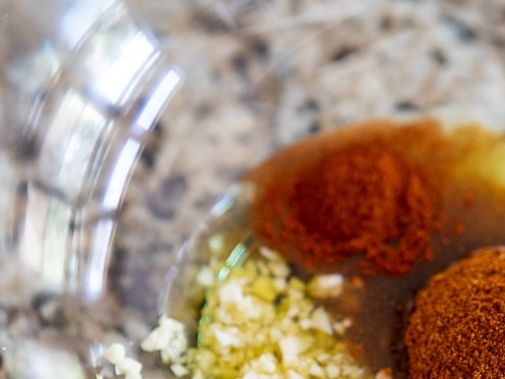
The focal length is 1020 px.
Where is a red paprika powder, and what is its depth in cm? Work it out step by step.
Pixel: (355, 196)
Edge pixels: (254, 220), (441, 177)
Span in the image = sqrt((441 - 254)^2 + (220 - 177)^2) = 192 px
True span ≈ 3.3 cm
Distance = focal length * true span / span in the image = 1020 * 3.3 / 192 = 17.5 cm
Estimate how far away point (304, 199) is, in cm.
17.3
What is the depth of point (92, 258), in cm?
17.4
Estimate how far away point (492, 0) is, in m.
0.18
